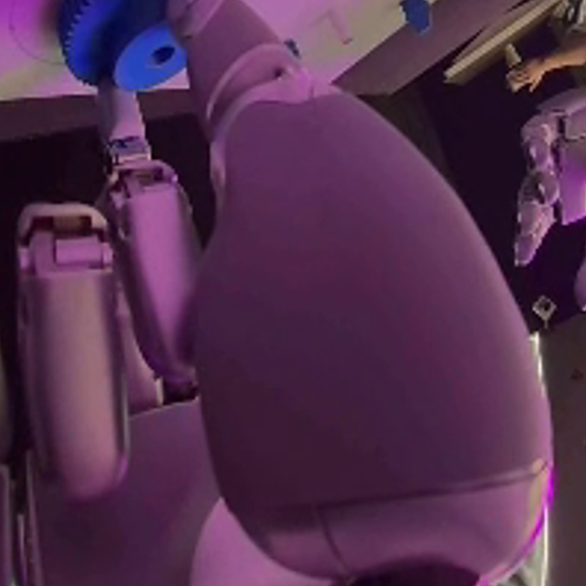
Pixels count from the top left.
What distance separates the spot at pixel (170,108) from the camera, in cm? 21.7 centimetres or so.
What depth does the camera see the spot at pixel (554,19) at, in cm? About 137.3 centimetres.
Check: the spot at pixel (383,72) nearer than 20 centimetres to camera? No
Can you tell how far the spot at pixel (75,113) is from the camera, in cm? Estimated at 16.1 centimetres.
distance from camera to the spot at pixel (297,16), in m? Around 0.192 metres.
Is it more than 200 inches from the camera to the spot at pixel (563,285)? No
